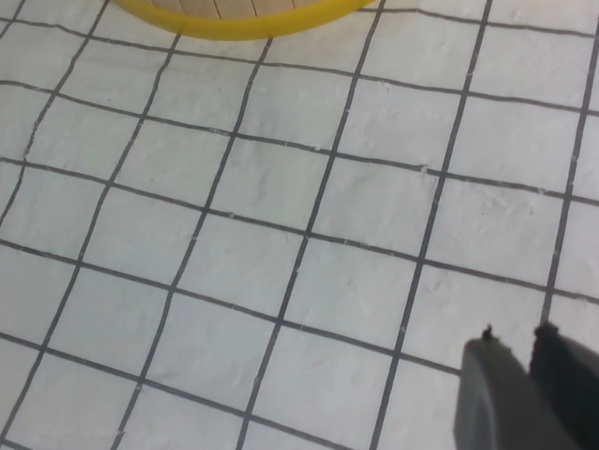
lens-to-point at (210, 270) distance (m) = 0.299
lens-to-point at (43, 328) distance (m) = 0.299
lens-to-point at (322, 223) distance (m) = 0.301
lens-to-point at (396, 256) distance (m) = 0.291
